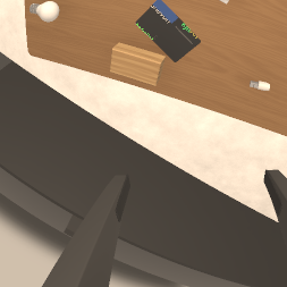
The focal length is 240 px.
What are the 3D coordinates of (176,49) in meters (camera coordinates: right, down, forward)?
(0.045, -0.136, 0.333)

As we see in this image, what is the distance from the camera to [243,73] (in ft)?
1.06

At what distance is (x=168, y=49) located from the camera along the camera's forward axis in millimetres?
337

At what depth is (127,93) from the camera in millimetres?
422

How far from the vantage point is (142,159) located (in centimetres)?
71.1

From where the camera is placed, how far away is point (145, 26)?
1.061 feet

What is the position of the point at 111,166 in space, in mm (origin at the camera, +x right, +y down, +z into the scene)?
(-86, 61, 653)

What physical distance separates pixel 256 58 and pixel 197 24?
0.10 metres

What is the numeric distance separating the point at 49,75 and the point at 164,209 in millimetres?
444

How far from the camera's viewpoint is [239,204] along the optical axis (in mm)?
783

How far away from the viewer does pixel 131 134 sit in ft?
1.61

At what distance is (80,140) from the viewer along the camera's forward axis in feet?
2.13

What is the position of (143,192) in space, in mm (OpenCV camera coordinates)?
(-2, 131, 652)

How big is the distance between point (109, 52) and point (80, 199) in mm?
348

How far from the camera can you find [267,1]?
240 mm
